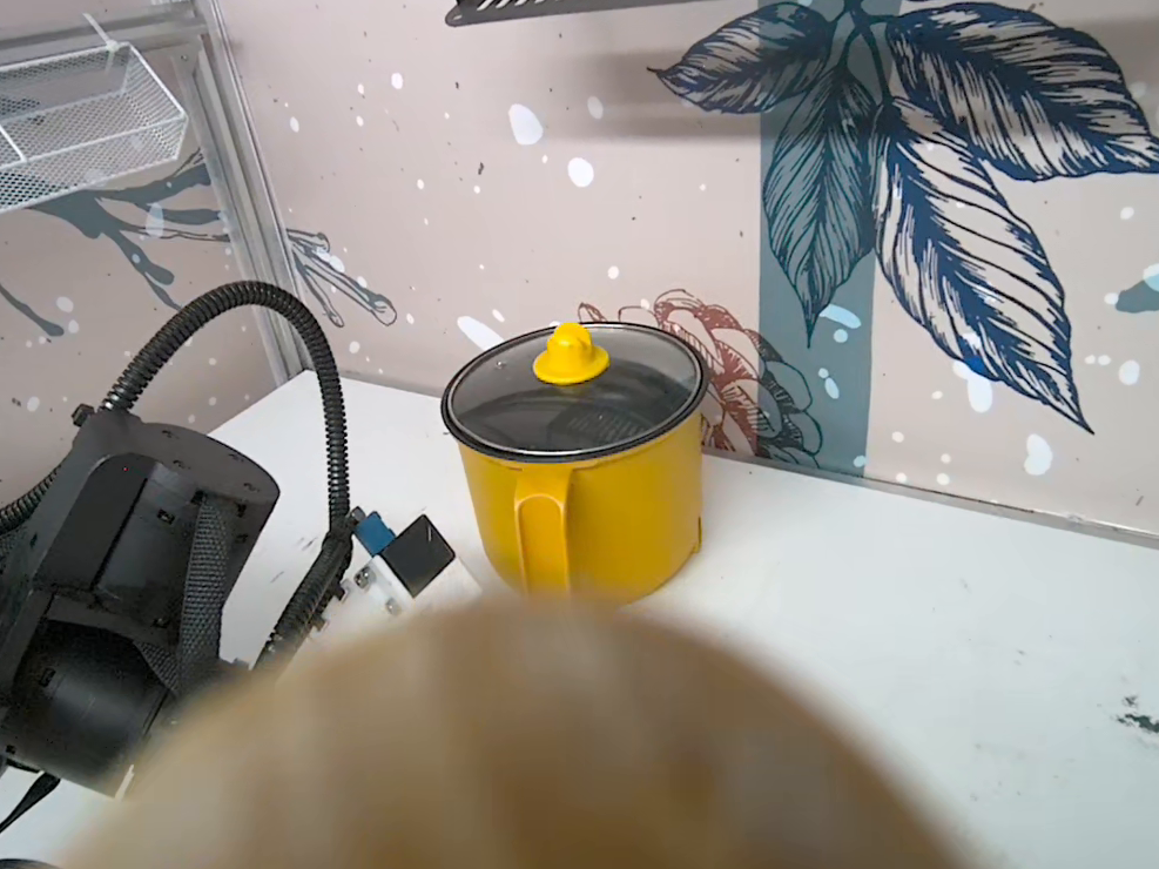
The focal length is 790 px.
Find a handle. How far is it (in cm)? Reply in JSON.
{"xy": [545, 566], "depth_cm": 44.4}
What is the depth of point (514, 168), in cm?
68.8
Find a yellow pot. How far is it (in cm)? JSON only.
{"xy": [568, 409], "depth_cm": 48.2}
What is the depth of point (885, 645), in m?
0.47
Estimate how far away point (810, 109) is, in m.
0.54
